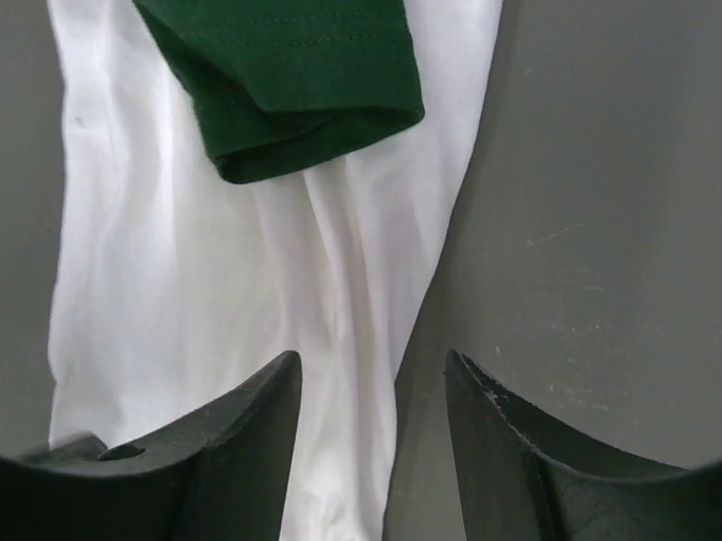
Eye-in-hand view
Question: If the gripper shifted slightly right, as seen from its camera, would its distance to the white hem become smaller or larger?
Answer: larger

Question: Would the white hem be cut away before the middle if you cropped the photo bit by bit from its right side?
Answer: no

